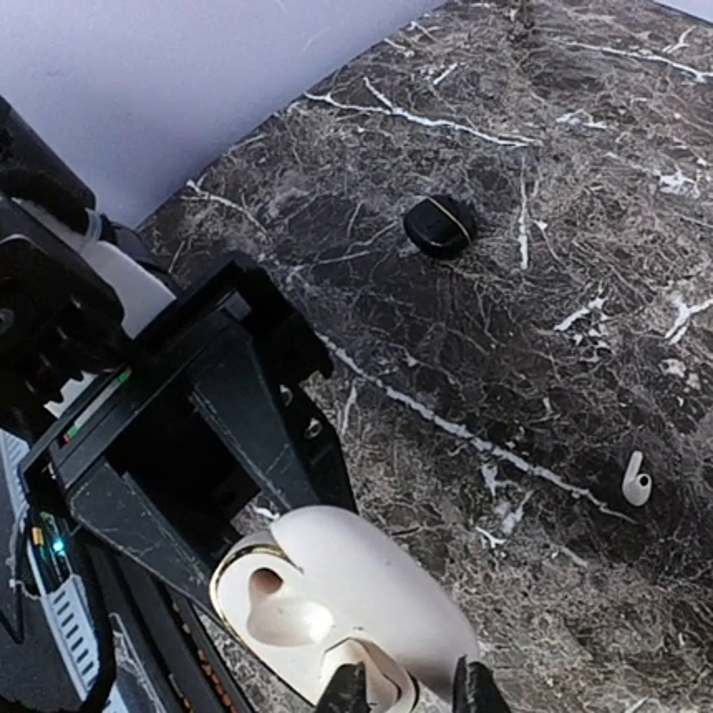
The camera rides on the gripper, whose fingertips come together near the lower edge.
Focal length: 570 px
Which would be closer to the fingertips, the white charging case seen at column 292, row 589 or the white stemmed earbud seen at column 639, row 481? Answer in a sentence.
Checking the white charging case against the white stemmed earbud seen at column 639, row 481, the one nearer my gripper is the white charging case.
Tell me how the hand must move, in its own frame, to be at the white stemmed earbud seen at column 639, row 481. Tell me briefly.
Shift 125 mm right, 78 mm down and 180 mm forward.
